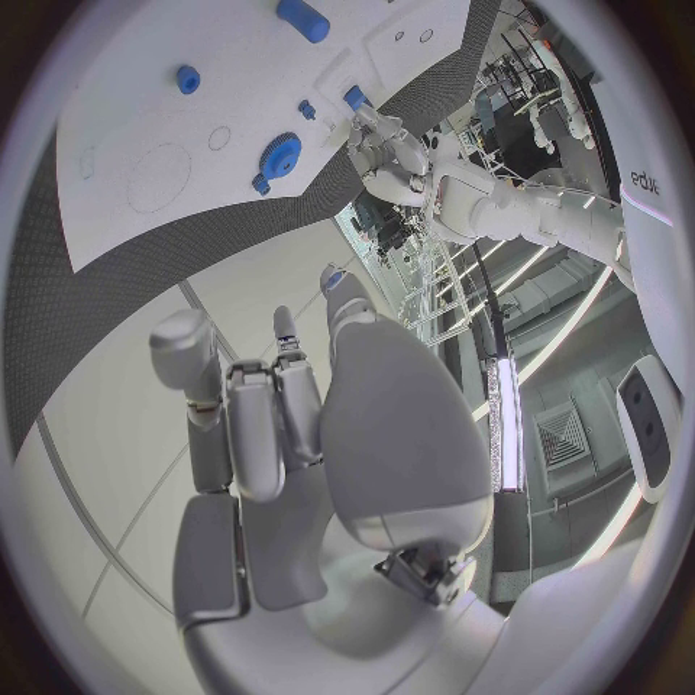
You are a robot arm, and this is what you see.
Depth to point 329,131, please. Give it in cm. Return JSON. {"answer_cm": 23.6}
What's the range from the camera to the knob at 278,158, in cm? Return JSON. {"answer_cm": 19.7}
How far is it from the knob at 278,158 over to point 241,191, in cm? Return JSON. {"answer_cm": 7.3}
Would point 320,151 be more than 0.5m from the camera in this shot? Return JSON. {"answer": false}
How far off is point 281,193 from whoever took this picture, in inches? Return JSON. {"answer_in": 12.6}
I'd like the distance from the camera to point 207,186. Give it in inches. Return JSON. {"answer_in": 6.6}
